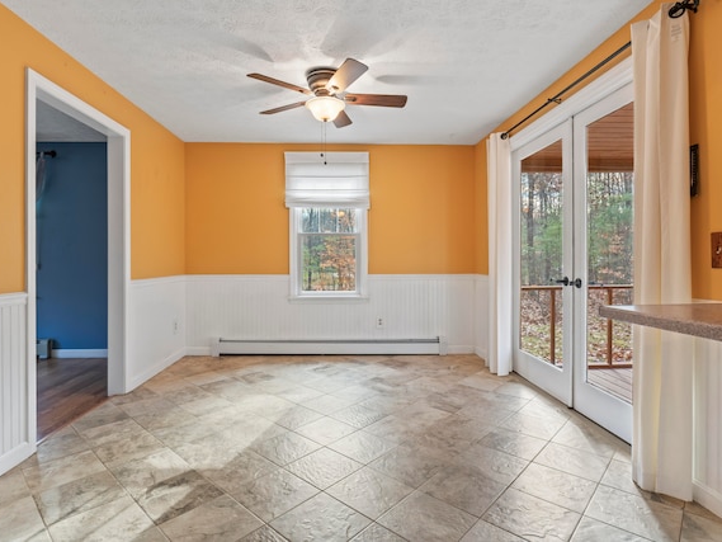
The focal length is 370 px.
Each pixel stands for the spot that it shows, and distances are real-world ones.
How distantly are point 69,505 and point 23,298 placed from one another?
113 centimetres

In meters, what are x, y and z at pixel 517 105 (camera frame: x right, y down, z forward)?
(1.35, -1.44, 3.30)

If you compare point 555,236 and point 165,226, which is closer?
point 555,236

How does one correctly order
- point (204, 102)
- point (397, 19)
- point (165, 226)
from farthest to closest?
point (165, 226)
point (204, 102)
point (397, 19)

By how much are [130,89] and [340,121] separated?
1687 millimetres

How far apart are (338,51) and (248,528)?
103 inches

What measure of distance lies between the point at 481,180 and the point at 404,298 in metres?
1.58

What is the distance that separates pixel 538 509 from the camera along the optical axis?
5.45ft

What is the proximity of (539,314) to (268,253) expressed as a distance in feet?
9.37

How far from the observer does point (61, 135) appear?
3.78 metres

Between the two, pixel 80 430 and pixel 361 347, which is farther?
pixel 361 347

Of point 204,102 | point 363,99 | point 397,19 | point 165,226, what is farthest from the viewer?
point 165,226

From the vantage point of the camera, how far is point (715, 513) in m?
1.67

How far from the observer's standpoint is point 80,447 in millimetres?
2122

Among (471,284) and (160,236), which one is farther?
(471,284)

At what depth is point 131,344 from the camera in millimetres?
3096

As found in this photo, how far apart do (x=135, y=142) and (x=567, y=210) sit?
357cm

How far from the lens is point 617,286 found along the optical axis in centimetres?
241

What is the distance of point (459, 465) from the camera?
200 centimetres

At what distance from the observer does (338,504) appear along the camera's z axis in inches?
65.4

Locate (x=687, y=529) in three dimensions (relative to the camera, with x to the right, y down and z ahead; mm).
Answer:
(1317, 1048, 1564)

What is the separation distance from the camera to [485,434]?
92.9 inches

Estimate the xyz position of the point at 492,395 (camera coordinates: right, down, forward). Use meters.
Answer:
(1.06, 1.01, 3.06)
